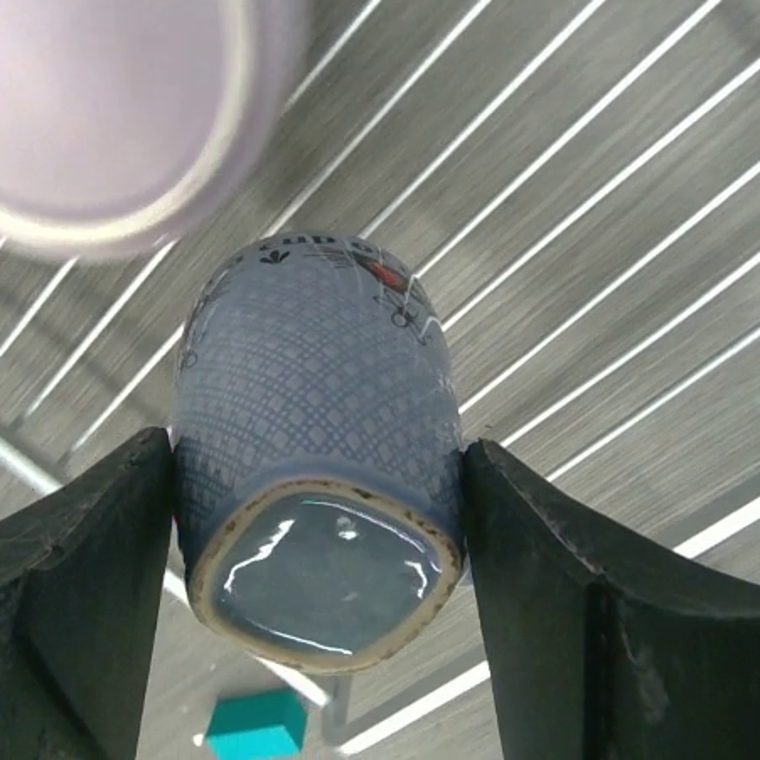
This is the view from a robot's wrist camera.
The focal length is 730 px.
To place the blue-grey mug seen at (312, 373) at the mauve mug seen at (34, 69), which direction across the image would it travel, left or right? Left.
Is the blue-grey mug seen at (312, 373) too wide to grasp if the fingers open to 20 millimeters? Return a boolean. True
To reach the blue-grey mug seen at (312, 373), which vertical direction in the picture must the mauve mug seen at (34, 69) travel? Down.
